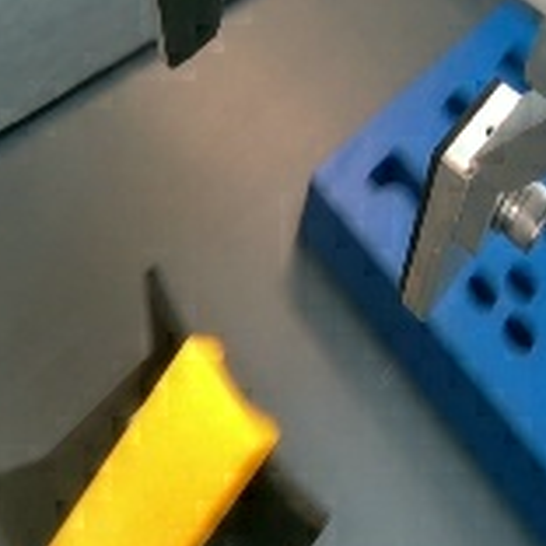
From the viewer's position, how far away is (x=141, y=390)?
308 mm

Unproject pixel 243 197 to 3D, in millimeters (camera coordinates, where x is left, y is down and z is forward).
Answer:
(21, -40, 380)

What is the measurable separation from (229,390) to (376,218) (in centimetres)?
13.7

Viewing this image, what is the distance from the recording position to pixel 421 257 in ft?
0.414

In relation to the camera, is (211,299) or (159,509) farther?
(211,299)

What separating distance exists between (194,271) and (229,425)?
5.48 inches

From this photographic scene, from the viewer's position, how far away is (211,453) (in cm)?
22.7

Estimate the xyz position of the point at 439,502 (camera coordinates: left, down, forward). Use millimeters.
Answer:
(-95, 98, 315)

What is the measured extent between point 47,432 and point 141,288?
8.3 centimetres

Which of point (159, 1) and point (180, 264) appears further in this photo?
point (180, 264)

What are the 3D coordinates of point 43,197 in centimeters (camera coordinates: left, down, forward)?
(15.1, -3.7, 35.7)

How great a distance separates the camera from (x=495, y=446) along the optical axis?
0.996 feet

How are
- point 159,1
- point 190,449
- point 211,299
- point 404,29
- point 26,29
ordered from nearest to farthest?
point 159,1 < point 190,449 < point 211,299 < point 26,29 < point 404,29

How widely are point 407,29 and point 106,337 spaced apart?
0.328m

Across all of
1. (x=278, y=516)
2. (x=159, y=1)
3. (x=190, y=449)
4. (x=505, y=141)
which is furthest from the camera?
(x=278, y=516)

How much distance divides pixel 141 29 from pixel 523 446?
1.102 ft

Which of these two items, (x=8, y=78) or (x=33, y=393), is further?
(x=8, y=78)

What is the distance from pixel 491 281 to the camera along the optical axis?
0.319 m

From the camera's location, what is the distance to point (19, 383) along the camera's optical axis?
307 millimetres

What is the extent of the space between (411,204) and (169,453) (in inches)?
7.29

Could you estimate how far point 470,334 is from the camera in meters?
0.303

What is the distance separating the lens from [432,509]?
313 mm

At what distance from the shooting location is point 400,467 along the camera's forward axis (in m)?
0.320
